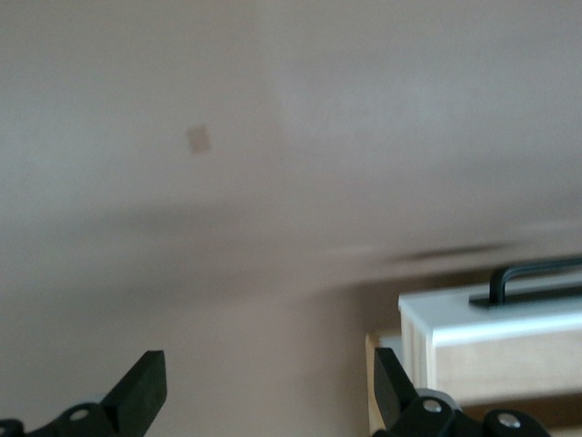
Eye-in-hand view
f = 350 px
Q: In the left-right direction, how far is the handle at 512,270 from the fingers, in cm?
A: right 21.6 centimeters
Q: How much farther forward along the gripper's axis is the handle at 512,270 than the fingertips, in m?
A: 0.166 meters
